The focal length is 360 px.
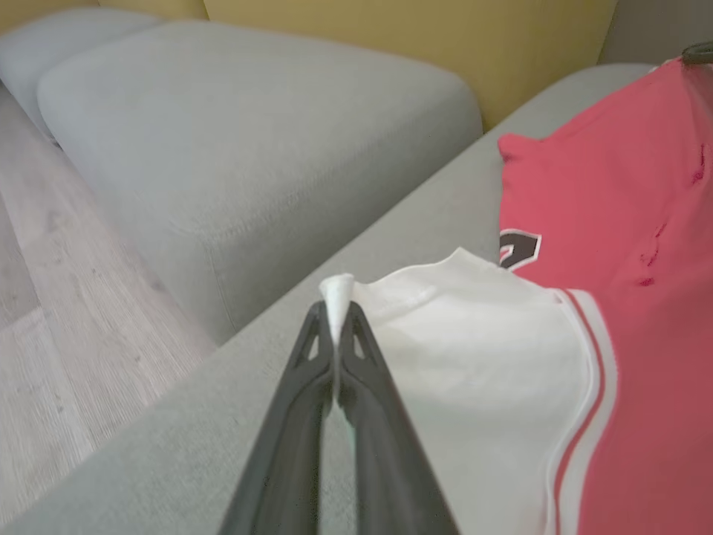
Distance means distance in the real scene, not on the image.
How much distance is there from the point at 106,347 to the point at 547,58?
3.249ft

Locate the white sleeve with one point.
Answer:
(468, 357)

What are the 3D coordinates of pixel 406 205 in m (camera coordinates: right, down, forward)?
(0.050, -0.062, 0.372)

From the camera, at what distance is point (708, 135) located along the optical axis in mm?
238

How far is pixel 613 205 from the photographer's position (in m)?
0.262

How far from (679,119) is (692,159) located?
1.56 inches

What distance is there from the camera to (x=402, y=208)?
369 millimetres

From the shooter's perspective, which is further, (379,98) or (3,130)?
(3,130)

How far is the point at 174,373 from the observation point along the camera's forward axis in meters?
0.668

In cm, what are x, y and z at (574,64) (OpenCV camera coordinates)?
(38.1, -35.6, 65.6)

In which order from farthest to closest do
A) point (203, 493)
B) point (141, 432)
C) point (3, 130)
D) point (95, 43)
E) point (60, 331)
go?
point (3, 130), point (95, 43), point (60, 331), point (141, 432), point (203, 493)

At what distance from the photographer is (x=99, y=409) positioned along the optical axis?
62.9cm

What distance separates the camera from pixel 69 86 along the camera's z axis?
794 mm

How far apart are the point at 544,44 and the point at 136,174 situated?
0.656 m

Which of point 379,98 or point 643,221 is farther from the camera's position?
point 379,98

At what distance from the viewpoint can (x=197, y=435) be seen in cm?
21.6

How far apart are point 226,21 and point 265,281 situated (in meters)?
1.062

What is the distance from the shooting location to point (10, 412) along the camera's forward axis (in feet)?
2.081
